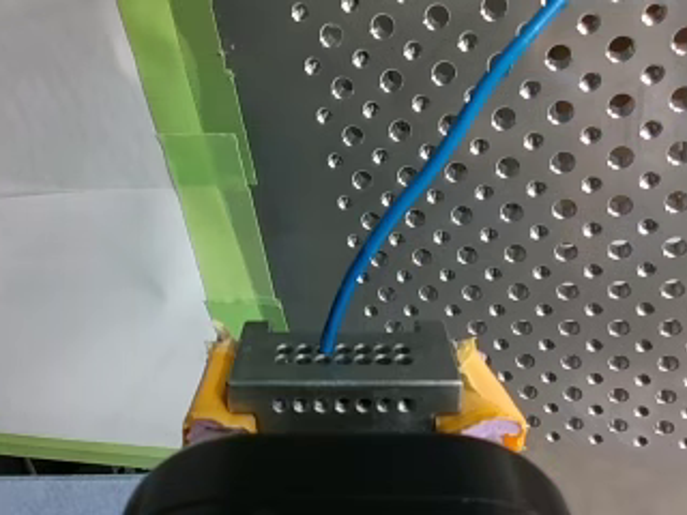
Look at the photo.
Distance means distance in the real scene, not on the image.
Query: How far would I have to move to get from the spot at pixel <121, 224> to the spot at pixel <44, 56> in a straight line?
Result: 8.7 cm
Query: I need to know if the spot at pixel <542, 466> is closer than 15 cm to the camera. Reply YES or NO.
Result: NO
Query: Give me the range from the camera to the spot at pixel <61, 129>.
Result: 31.8 cm
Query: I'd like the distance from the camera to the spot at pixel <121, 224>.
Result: 33.8 cm
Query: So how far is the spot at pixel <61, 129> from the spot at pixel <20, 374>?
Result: 21.6 cm
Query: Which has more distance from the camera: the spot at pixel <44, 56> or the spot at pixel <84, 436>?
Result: the spot at pixel <84, 436>
